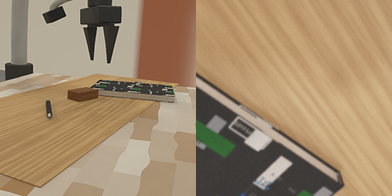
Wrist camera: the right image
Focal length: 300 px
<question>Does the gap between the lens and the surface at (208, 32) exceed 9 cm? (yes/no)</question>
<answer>Yes</answer>
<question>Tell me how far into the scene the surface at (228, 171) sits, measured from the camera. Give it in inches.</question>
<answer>7.1 in</answer>
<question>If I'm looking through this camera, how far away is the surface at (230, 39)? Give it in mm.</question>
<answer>157 mm</answer>
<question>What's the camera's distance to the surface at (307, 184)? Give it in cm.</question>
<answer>18.9 cm</answer>
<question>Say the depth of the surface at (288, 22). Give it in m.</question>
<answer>0.155 m</answer>
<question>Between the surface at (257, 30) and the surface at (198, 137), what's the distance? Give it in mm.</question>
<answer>69 mm</answer>
